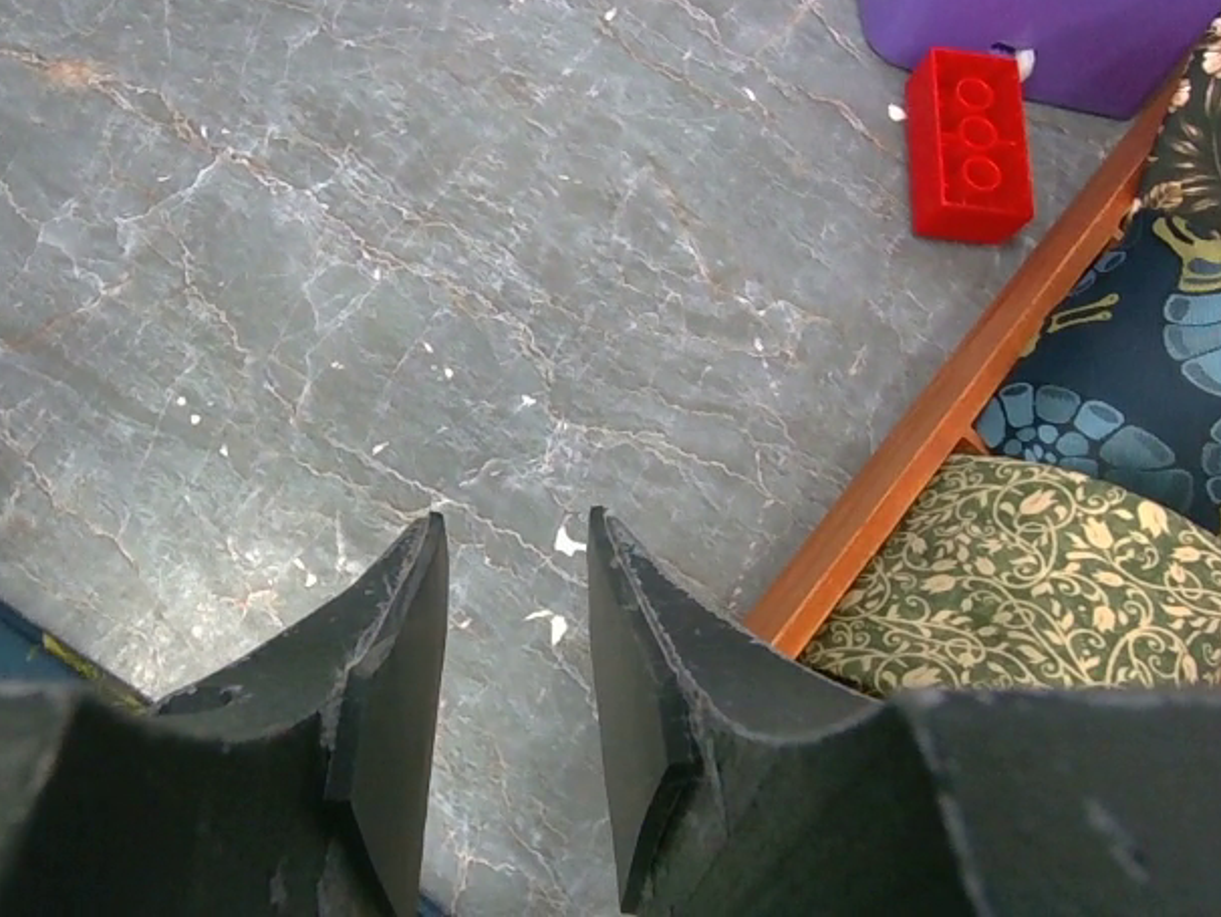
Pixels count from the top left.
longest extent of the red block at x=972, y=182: 6.8 centimetres
